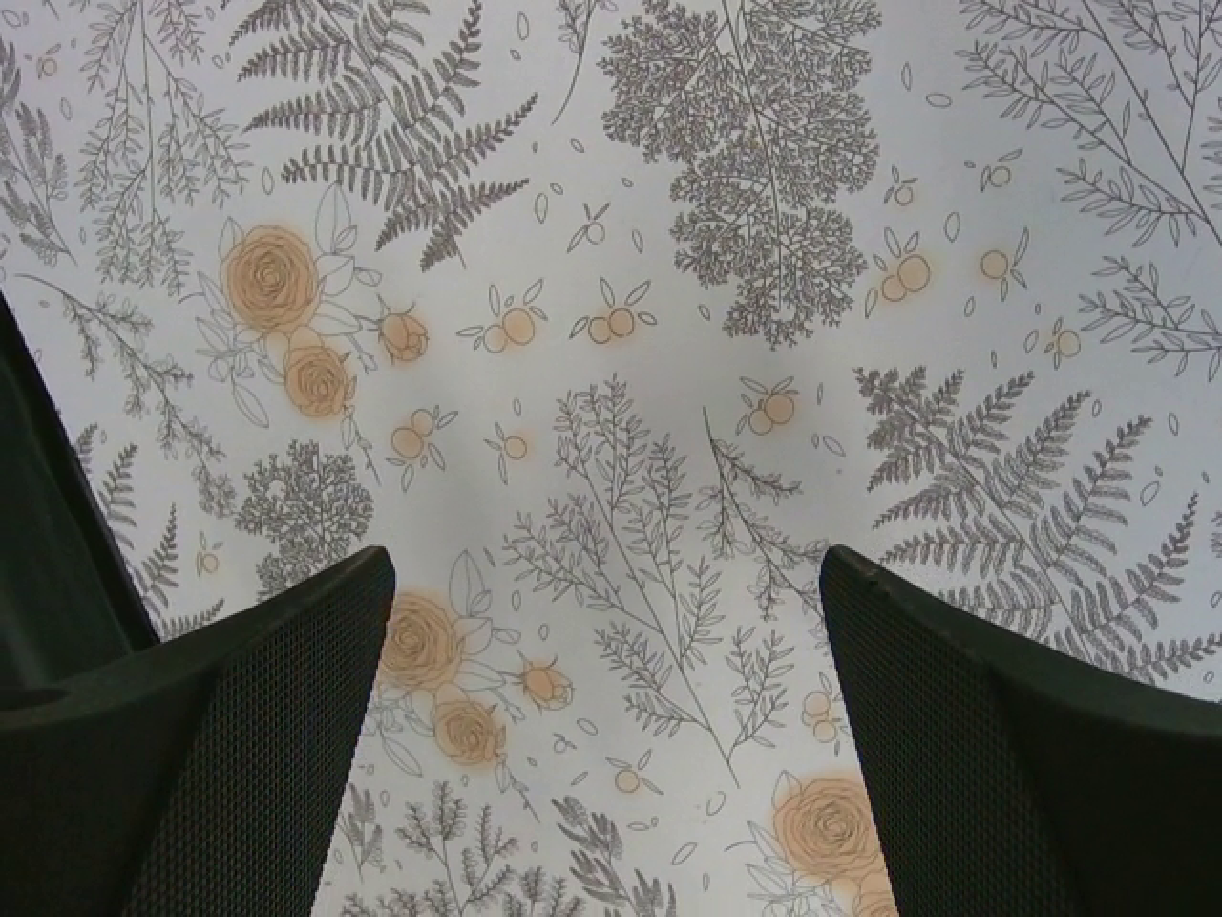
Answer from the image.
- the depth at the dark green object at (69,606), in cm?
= 31.9
